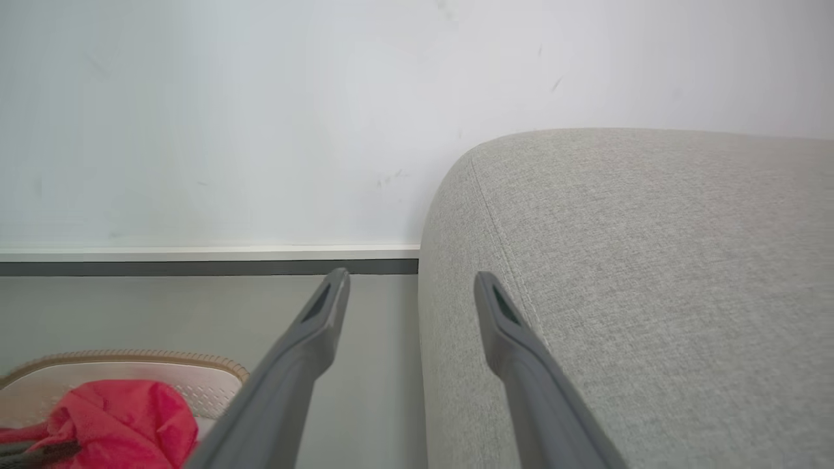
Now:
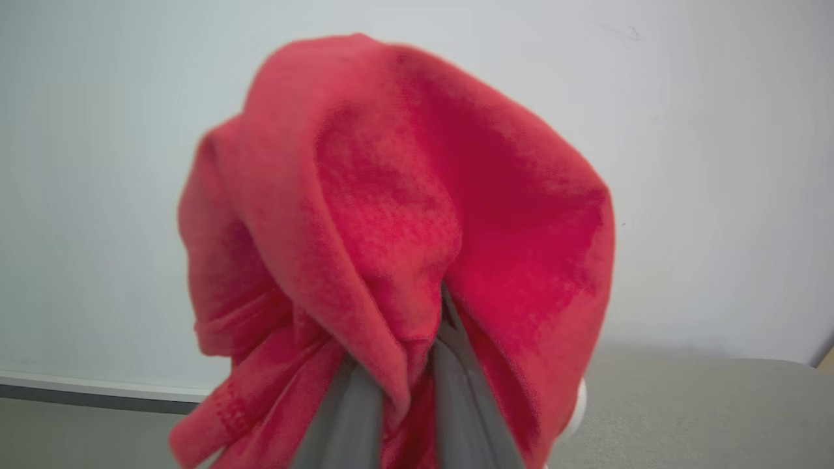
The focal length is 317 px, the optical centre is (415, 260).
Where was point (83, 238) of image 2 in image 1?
[72, 46]
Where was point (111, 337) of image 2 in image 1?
[151, 186]
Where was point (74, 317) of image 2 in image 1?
[102, 166]
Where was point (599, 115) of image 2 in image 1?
out of view
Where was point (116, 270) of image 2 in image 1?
[126, 87]
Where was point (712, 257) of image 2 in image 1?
out of view
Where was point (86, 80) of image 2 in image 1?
out of view
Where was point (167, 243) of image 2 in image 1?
[178, 29]
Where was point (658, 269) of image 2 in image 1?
out of view
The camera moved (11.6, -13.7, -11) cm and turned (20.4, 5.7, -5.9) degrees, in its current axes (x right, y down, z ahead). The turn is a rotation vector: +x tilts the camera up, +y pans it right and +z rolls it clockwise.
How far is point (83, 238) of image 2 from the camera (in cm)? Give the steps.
Match in image 1: (72, 46)
Lens distortion: too large to triangulate
Estimated depth: about 49.9 cm
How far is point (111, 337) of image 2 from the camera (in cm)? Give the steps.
Match in image 1: (151, 186)
Lens distortion: too large to triangulate
Estimated depth: about 57.0 cm
